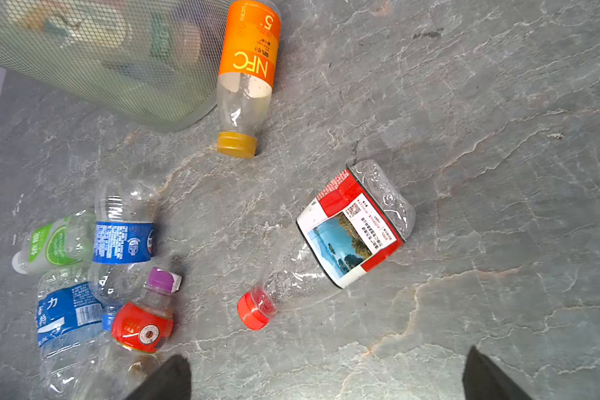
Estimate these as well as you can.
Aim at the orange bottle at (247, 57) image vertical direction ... up
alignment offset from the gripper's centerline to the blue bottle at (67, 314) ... left by 27.8 centimeters, down by 18.2 centimeters
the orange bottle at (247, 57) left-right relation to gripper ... left
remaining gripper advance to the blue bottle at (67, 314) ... 19.5 centimeters
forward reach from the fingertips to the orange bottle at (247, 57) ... 29.0 centimeters
